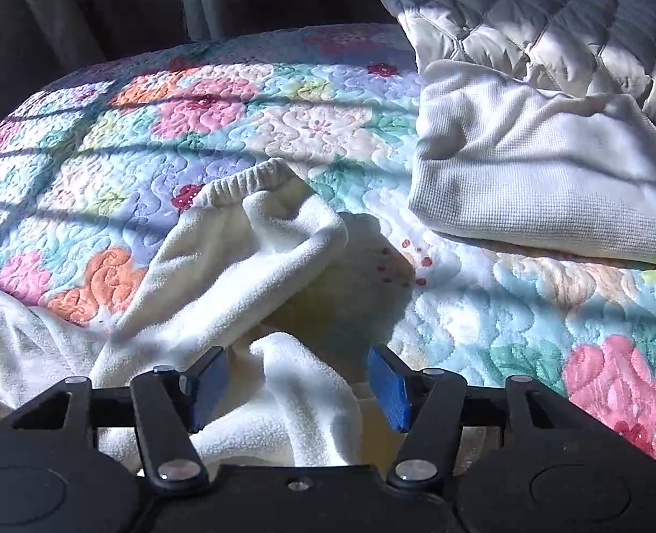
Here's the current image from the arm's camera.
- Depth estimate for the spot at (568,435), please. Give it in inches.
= 2.5
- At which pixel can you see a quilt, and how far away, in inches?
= (194,117), 19.3 in
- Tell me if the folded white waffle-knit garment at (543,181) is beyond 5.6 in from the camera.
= Yep
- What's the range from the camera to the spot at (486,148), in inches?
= 13.2
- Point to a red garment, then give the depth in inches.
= Red garment not found
